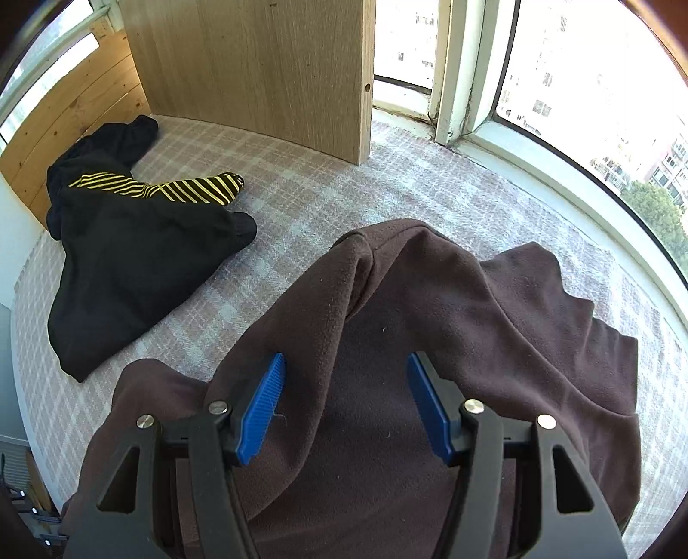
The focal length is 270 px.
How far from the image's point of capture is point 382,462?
121 mm

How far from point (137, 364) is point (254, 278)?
117 mm

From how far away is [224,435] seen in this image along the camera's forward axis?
6.5 cm

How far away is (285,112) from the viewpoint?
21.0cm

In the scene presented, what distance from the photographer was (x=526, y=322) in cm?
14.1

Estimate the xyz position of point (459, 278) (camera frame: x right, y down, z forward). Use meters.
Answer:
(0.071, -0.005, 0.153)

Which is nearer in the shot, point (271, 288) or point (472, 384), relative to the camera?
point (472, 384)

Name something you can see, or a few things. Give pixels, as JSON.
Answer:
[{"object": "wooden panel", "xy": [257, 64]}]

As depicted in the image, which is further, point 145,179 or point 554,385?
point 145,179

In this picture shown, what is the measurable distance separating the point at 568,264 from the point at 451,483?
0.19 m

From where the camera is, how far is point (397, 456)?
121mm

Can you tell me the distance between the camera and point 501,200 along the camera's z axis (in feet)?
0.63

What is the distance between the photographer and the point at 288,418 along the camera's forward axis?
11.8cm

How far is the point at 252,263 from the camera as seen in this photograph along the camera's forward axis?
0.618ft

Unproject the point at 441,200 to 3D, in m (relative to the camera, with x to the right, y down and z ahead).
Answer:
(0.078, -0.070, 0.196)

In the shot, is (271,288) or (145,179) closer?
(271,288)

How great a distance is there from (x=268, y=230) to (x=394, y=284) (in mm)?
106

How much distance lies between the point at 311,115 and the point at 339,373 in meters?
0.21
